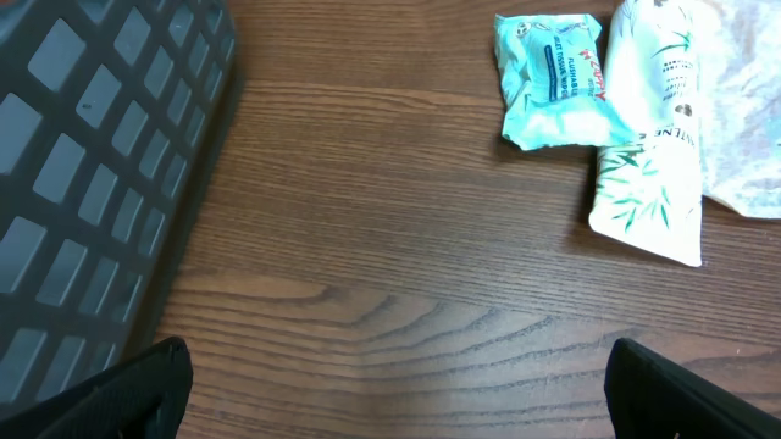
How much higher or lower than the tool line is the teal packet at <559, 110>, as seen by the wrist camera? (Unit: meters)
Up 0.025 m.

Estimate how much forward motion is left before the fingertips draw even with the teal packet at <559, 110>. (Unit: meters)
Around 0.185 m.

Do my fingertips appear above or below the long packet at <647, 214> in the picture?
Below.

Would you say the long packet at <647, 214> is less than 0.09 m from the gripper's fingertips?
No.

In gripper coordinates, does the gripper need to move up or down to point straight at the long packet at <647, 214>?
Down.

